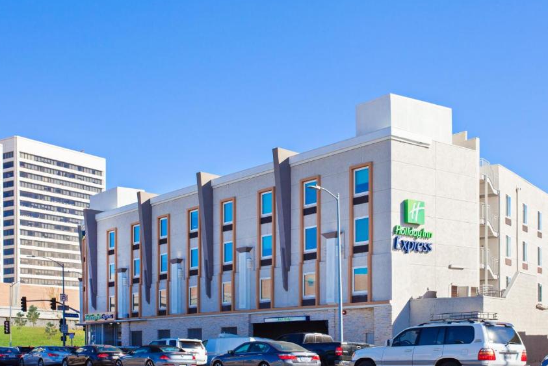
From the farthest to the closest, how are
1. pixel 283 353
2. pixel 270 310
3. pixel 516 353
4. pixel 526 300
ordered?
pixel 270 310 > pixel 526 300 > pixel 283 353 > pixel 516 353

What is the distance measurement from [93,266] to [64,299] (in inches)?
244

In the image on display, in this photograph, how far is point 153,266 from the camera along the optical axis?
6348 cm

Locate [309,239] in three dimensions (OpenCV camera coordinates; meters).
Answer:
(2.13, 3.38, 48.86)

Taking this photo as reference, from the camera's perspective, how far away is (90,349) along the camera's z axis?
40.2 m

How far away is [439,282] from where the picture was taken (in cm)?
4593

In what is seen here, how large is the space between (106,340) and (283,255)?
2663cm

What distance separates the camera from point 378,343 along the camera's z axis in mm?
43537

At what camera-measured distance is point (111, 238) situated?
69.6 metres

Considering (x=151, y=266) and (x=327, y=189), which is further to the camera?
(x=151, y=266)

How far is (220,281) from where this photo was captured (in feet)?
185

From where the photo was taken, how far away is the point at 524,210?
191 ft

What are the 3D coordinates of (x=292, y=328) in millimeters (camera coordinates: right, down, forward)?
(1124, 8968, 50730)

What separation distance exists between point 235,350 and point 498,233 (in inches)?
1118

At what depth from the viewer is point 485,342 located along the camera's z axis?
69.6ft

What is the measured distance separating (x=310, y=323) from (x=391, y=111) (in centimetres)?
1353

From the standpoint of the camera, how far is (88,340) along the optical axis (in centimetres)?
7276

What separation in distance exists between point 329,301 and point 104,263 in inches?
1150

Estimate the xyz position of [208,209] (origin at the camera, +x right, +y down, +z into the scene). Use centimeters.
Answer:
(-451, 183, 5723)

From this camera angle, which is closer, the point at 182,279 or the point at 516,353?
the point at 516,353

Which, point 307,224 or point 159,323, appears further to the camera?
point 159,323

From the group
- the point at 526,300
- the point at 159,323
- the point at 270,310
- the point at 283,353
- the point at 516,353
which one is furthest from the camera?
the point at 159,323

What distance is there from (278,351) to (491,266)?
29286mm
